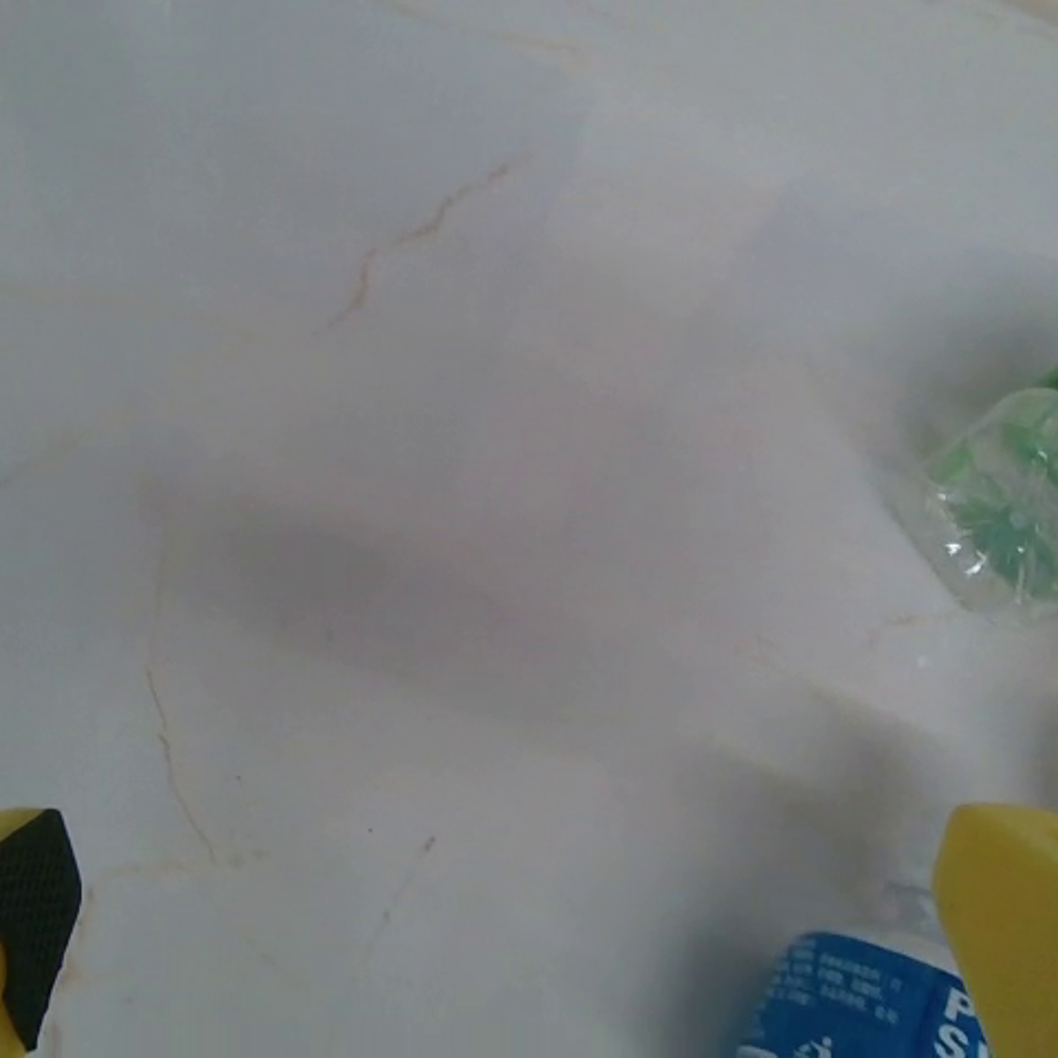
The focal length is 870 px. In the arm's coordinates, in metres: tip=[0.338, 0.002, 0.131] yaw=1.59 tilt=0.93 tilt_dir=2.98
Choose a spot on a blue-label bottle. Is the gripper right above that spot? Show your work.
Blue-label bottle: pixel (856, 1003)
Spot straight below the gripper: (386, 903)
Error right in the image ≈ 0.082 m
Error up in the image ≈ -0.020 m
Image right, in the arm's axes = (cos(yaw), sin(yaw)) = (cos(1.59), sin(1.59)) = (-0.019, 1.000)
Image up, in the arm's axes = (-sin(yaw), cos(yaw)) = (-1.000, -0.019)
Move = error right * image right + error up * image up = 0.082 * (-0.019, 1.000) + (-0.020) * (-1.000, -0.019) = (0.018, 0.082) m
Target = tip + move = (0.338, 0.002) + (0.018, 0.082) = (0.356, 0.084) m
Distance to move = sqrt(0.018^2 + 0.082^2) = 0.084 m
Lined up (within 0.02 m)? 0.084 >= 0.02, so no
